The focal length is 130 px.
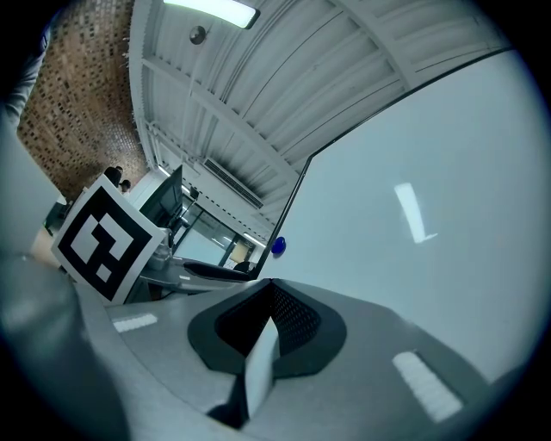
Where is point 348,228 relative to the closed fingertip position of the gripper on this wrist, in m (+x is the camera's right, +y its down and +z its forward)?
(0.081, -0.041, 0.012)

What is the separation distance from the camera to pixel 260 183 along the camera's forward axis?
2.38 meters

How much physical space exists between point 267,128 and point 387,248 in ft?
5.79

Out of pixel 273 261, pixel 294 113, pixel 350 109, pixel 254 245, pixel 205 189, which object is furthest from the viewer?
pixel 254 245

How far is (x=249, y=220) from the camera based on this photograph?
3.76 metres

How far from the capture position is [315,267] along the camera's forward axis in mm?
124

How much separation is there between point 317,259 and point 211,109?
193.9cm

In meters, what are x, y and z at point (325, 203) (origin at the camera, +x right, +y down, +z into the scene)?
(0.072, -0.018, 0.174)

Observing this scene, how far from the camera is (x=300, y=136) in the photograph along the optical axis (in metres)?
1.37

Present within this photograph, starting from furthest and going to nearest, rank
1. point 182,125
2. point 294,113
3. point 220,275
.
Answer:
point 182,125 > point 294,113 > point 220,275

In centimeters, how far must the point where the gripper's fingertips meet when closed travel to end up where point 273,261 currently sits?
8.4

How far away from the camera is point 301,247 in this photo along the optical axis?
159 mm

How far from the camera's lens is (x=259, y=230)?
159.94 inches

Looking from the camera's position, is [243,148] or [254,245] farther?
[254,245]

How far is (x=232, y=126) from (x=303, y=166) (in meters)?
1.06

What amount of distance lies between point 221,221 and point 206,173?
7.644 feet

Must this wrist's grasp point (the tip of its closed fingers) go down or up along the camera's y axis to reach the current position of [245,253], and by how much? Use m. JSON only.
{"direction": "down", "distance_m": 1.175}

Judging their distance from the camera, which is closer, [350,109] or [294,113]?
[350,109]

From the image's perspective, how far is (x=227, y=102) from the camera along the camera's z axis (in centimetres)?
128.5

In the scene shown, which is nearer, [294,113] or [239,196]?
[294,113]

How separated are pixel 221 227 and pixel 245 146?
310.5cm

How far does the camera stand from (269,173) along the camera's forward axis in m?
2.07

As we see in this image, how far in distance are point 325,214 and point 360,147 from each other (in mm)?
137

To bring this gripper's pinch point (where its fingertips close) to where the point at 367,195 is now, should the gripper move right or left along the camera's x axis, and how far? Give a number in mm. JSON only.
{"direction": "right", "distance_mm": 107}

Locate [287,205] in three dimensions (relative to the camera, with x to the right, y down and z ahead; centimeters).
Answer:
(3.2, -2.3, 27.5)

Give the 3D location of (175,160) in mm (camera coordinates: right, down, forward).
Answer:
(-2623, -1496, 2868)

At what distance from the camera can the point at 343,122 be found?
3.409 feet
